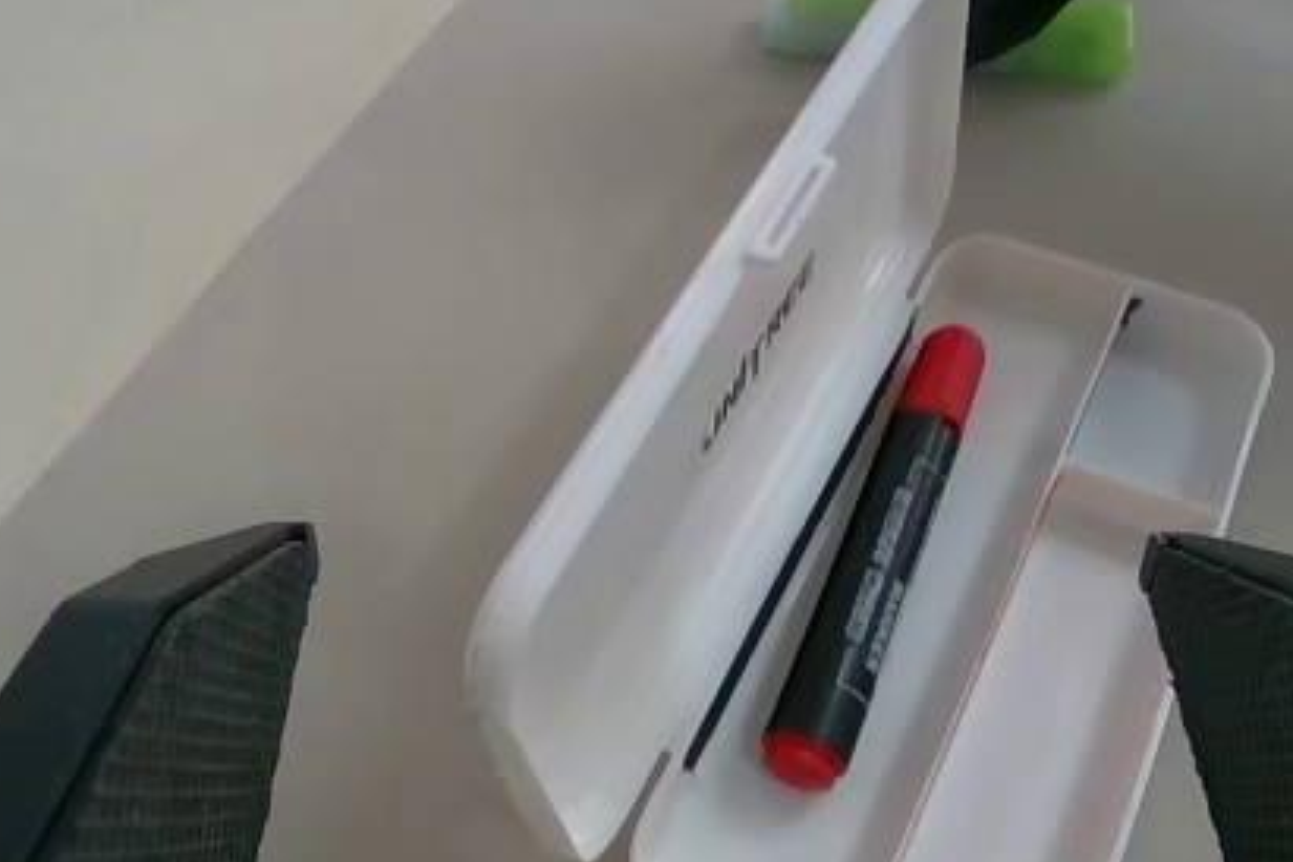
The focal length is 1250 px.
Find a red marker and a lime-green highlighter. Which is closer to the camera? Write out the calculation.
Red marker: pixel (825, 696), depth ≈ 26.0 cm
Lime-green highlighter: pixel (1083, 48), depth ≈ 36.6 cm
Compare the depths: 26.0 < 36.6
Answer: red marker
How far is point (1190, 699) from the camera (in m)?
0.097
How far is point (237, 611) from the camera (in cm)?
8.4
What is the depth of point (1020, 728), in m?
0.265
